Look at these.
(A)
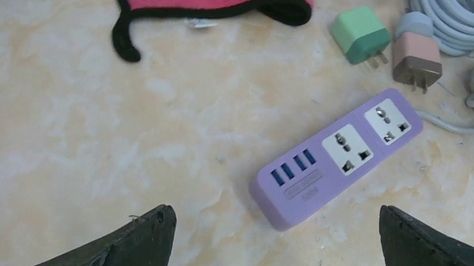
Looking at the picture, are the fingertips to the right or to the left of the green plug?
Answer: left
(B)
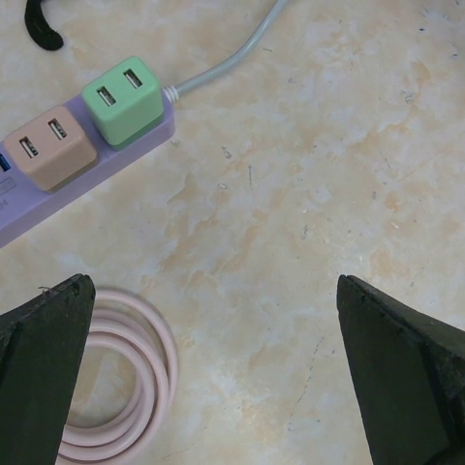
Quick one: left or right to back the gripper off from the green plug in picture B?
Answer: right
